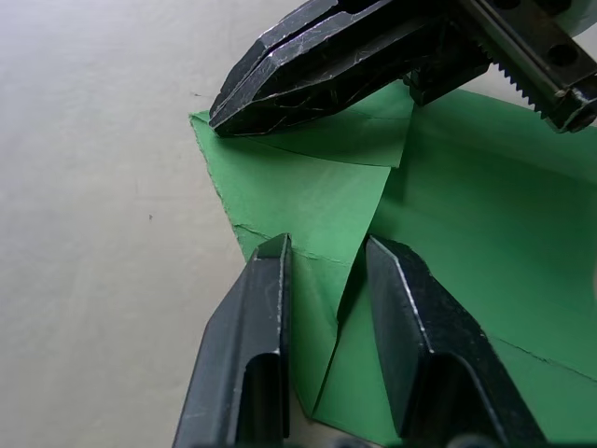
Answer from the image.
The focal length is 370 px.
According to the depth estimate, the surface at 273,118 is 5 inches from the camera.
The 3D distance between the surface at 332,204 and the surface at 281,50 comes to 2 inches.
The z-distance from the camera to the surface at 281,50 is 4 inches.
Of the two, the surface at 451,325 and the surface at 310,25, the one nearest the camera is the surface at 451,325.
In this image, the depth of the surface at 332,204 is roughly 4 inches.
